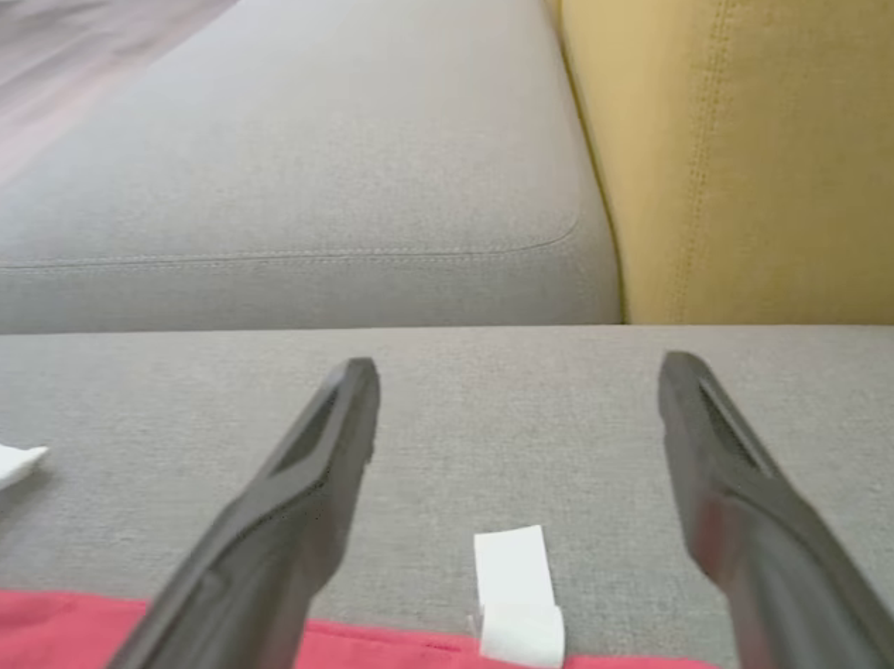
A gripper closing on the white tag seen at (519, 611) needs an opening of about 3 cm.
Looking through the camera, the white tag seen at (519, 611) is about 23 cm away.
